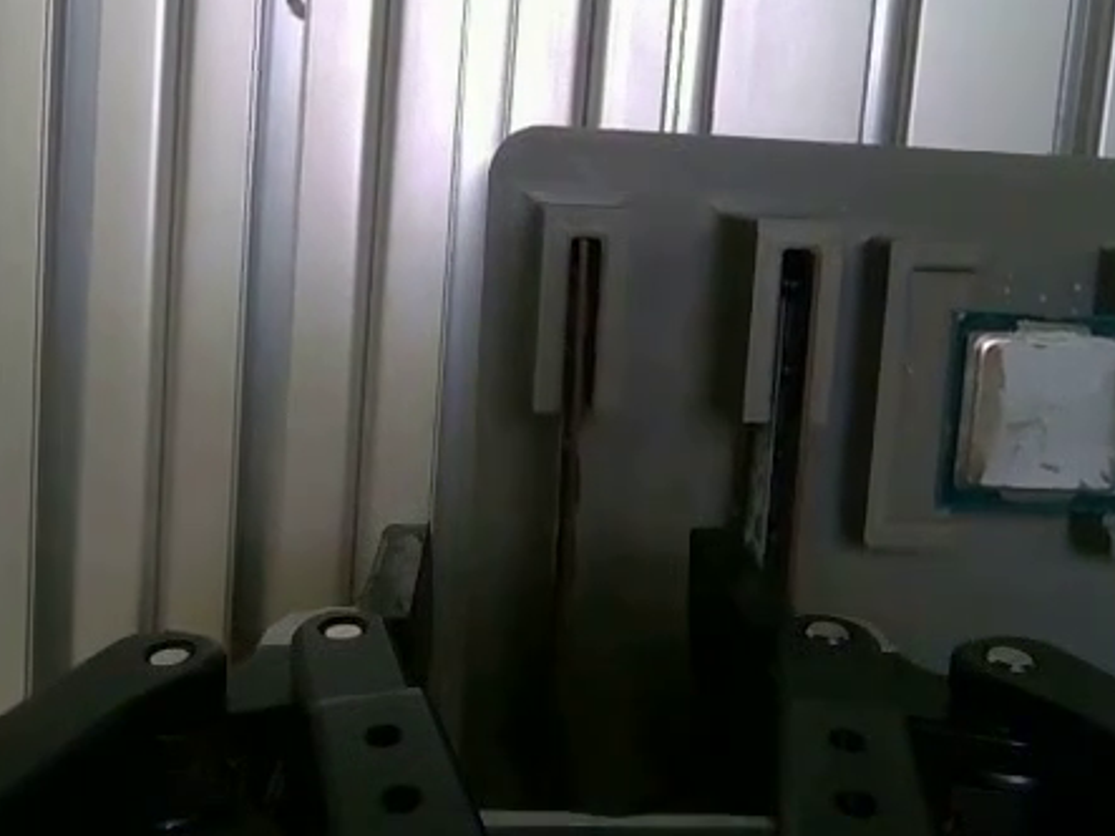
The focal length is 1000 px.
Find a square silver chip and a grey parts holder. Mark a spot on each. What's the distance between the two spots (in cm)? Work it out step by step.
Square silver chip: at (1045, 429), depth ≈ 18.0 cm
Grey parts holder: at (648, 361), depth ≈ 18.8 cm
Offset in the image plane ≈ 7.2 cm
Depth offset = 18.8 − 18.0 = 0.8 cm
Total distance = √(offset in the image plane² + depth offset²) = √(7.2² + 0.8²) = 7.2 cm
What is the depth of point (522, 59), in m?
0.192
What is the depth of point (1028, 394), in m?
0.179
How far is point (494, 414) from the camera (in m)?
0.191
